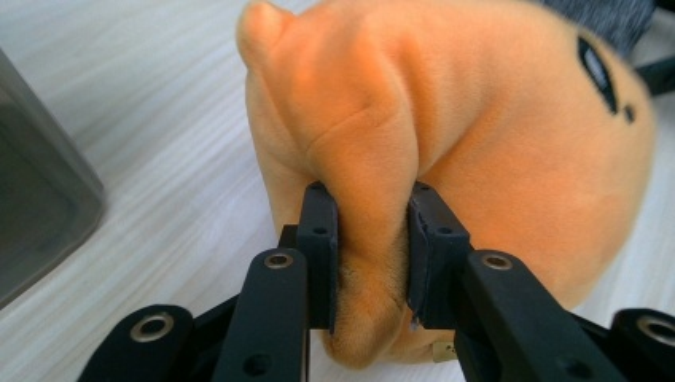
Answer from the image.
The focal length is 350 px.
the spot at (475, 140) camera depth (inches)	4.6
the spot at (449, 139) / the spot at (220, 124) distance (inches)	5.7
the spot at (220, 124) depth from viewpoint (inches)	8.0
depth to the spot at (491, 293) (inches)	2.4
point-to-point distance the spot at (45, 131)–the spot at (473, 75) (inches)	5.8
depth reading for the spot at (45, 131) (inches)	4.8
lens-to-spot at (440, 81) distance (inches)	4.1
